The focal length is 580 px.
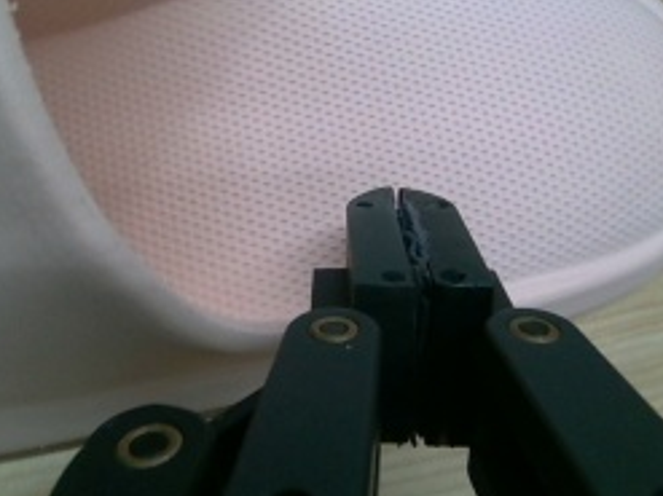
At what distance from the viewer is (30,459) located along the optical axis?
0.107 m

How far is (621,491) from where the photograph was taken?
49 millimetres

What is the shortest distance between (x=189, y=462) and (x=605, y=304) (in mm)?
116

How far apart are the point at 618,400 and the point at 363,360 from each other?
0.027 metres

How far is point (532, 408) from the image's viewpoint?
0.198 feet

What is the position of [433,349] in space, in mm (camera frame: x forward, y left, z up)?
(83, -15, -14)

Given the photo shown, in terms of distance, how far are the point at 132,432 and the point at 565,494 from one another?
0.139ft

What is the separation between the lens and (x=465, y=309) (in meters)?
0.081

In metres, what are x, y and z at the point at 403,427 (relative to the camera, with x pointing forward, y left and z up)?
(0.082, -0.010, -0.025)

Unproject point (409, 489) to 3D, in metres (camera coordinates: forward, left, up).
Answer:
(0.130, -0.017, -0.053)

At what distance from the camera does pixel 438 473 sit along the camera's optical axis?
0.432ft

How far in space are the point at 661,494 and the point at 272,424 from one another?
0.115ft

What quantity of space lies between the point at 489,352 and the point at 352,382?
1.9 cm

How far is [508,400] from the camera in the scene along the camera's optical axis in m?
0.067

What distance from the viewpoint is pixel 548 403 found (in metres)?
0.060

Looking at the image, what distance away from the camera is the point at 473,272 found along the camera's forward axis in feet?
0.276

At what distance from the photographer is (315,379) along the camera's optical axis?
6.5 centimetres
